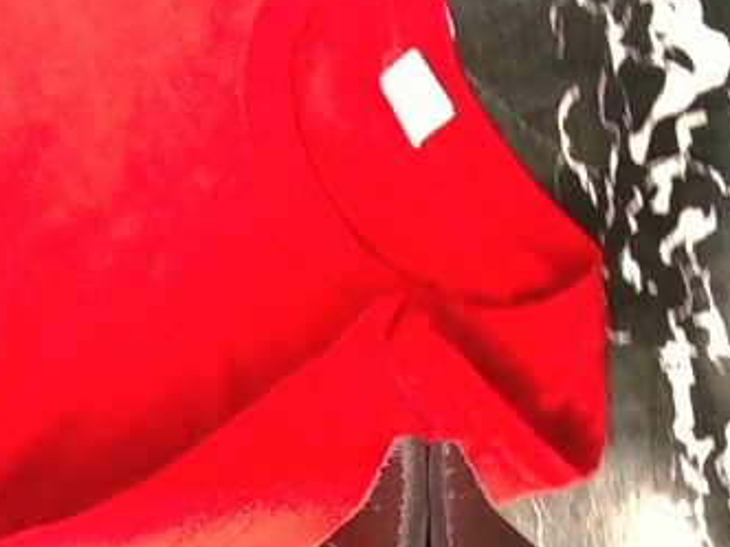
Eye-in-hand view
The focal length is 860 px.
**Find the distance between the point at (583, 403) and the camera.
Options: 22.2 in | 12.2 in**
12.2 in

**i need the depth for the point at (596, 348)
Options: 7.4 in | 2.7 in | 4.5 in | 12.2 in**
12.2 in

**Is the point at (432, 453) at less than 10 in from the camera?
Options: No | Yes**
Yes

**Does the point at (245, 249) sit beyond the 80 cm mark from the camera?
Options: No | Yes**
No

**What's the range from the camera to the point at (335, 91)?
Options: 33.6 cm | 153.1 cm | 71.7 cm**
33.6 cm

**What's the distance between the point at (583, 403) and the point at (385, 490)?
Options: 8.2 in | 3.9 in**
8.2 in

